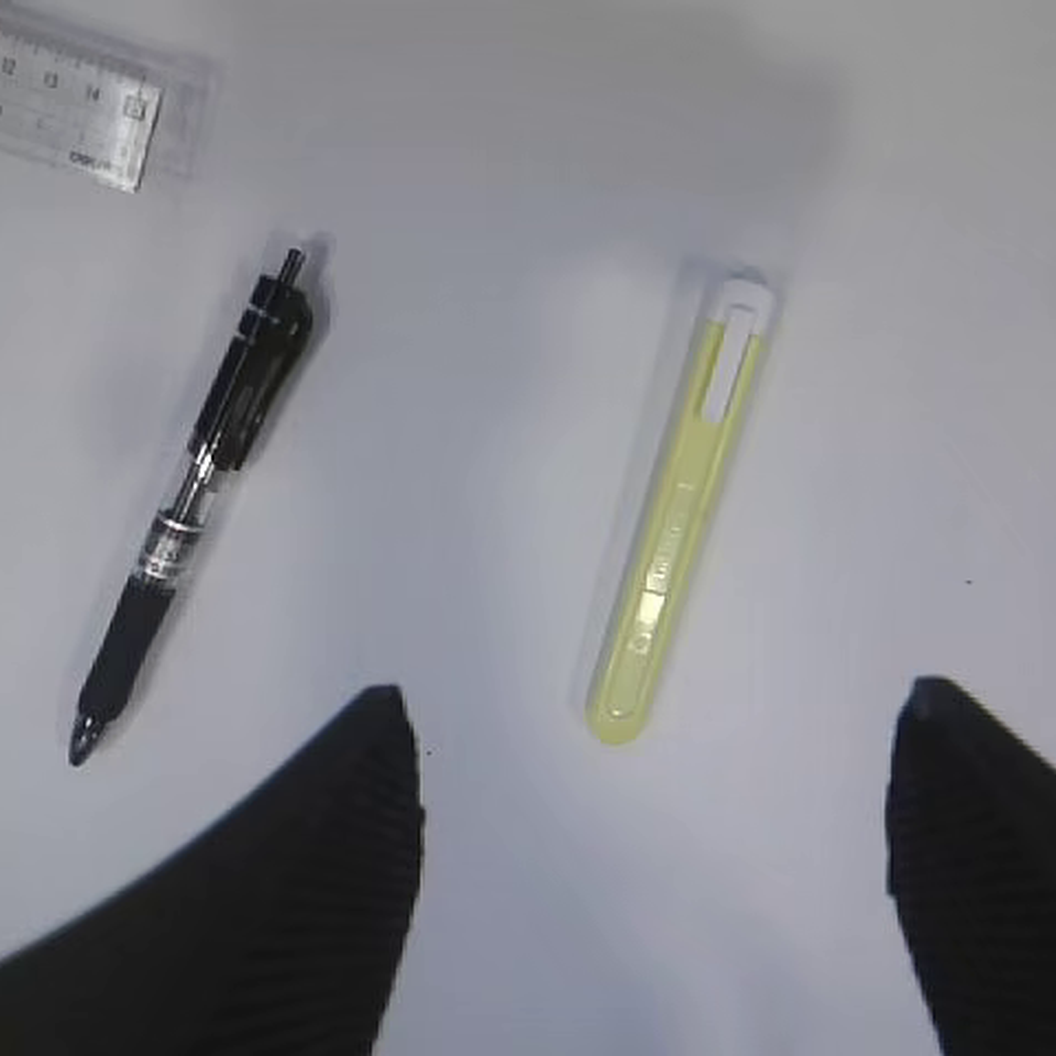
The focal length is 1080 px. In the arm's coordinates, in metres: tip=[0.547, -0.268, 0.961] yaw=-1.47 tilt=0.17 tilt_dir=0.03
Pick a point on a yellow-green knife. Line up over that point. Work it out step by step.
Yellow-green knife: at (680, 507)
Where the gripper would land: (626, 423)
Offset right in the picture ≈ 0.013 m
Offset up in the picture ≈ -0.020 m
Picture right, in the arm's axes = (cos(yaw), sin(yaw)) = (cos(-1.47), sin(-1.47)) = (0.101, -0.995)
Picture up, in the arm's axes = (-sin(yaw), cos(yaw)) = (0.995, 0.101)
Move = offset right × picture right + offset up × picture up = 0.013 × (0.101, -0.995) + (-0.020) × (0.995, 0.101) = (-0.019, -0.015) m
New position = tip + move = (0.547, -0.268) + (-0.019, -0.015) = (0.528, -0.283) m
Length of the move = √((-0.019)² + (-0.015)²) = 0.024 m
Already lined up (within 0.02 m)? 0.024 ≥ 0.02, so no
